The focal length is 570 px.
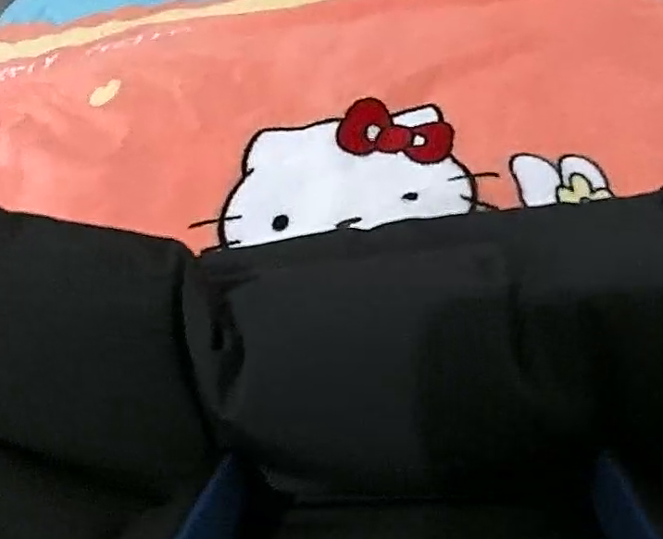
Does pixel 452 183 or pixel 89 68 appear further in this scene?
pixel 89 68

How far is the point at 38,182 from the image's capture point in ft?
1.154

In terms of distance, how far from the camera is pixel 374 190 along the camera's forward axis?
0.310 meters

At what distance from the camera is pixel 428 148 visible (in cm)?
33.1

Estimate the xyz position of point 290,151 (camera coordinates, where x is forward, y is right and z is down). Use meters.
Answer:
(0.341, -0.026, -0.072)

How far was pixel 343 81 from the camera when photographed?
1.278 ft

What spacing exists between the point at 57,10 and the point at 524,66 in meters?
0.598

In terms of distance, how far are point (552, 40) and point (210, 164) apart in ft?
0.931

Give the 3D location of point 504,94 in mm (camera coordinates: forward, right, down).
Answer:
(363, 115, -121)

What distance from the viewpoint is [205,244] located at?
293mm

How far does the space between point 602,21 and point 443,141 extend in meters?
0.236

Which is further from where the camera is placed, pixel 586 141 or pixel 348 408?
pixel 586 141

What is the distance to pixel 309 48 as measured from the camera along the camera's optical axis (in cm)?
43.3

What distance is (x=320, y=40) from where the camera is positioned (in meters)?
0.441

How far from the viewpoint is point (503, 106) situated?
1.159ft

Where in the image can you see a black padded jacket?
[518, 327]

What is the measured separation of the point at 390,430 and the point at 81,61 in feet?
1.694
